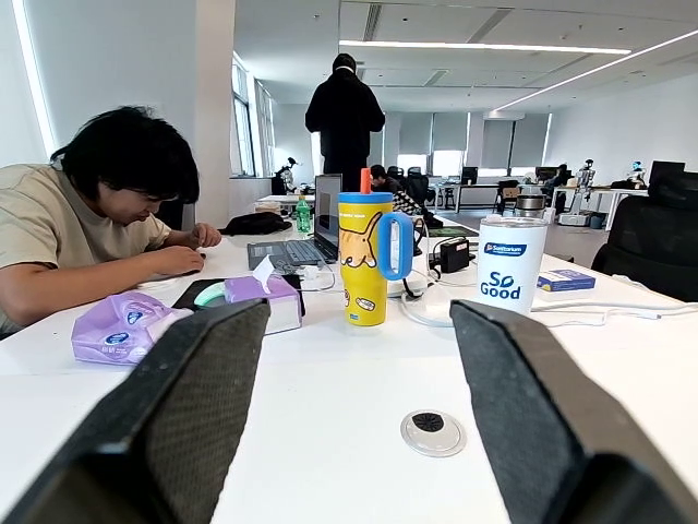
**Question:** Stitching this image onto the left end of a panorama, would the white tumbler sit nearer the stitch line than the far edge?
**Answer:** Yes.

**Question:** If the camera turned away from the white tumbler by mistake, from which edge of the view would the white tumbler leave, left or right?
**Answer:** Right.

